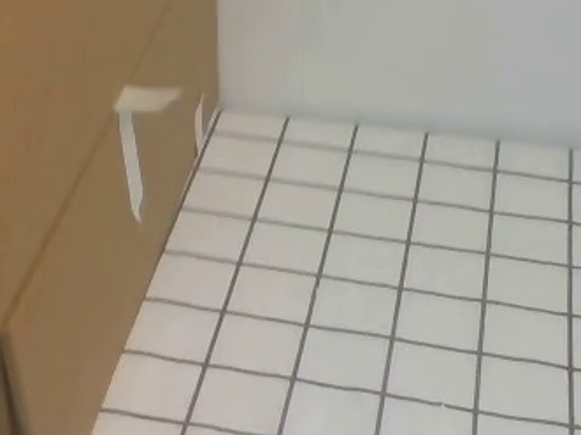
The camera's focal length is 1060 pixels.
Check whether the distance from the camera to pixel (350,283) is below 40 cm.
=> No.
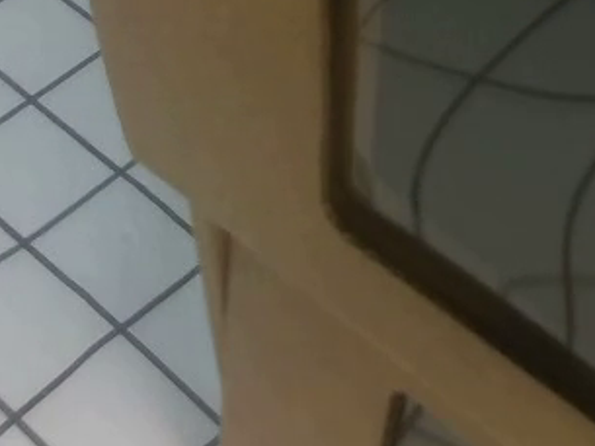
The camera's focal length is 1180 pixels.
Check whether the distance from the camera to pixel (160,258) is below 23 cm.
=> No.
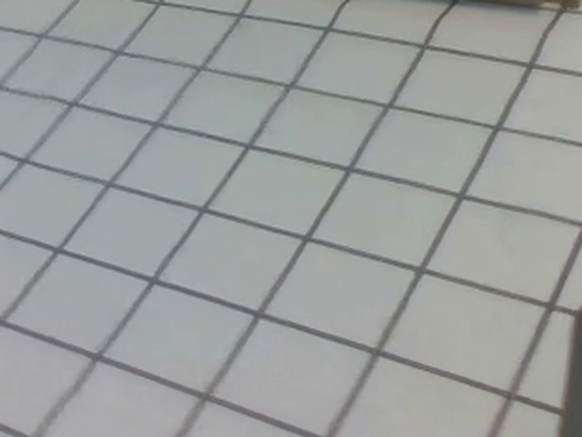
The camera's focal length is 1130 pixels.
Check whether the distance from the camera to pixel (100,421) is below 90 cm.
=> Yes.
